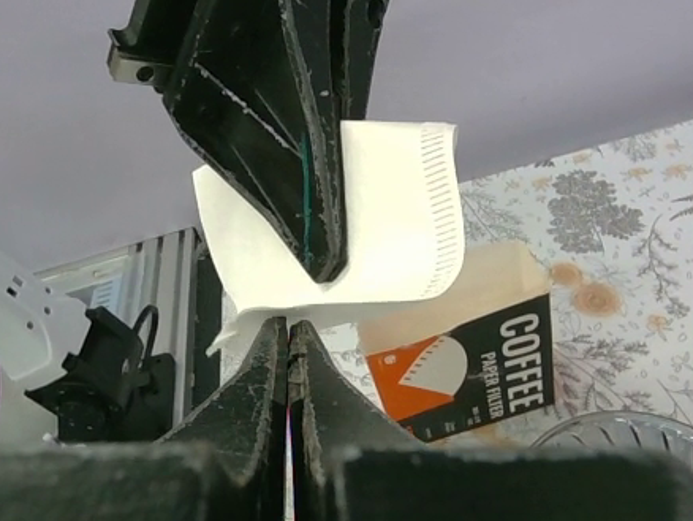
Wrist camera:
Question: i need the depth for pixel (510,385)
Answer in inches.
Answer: 18.8 inches

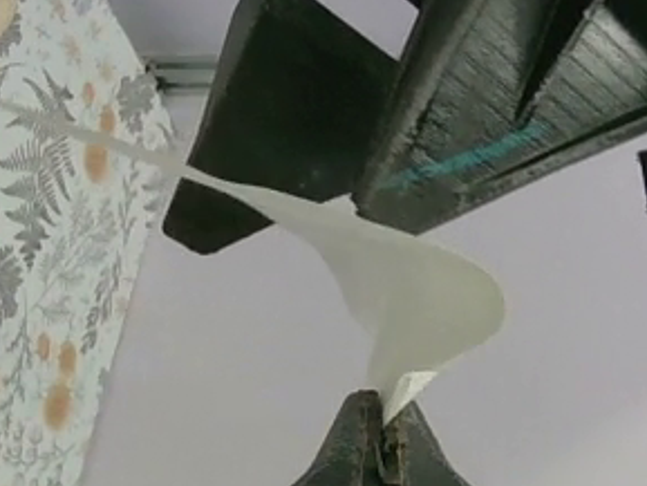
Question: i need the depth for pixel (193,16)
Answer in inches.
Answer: 35.6 inches

